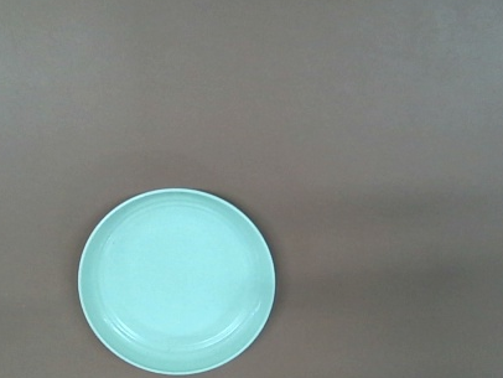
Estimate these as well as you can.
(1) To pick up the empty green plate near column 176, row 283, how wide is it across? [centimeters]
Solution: 20.0cm.
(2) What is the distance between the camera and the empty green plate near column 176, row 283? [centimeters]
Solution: 50.3cm.
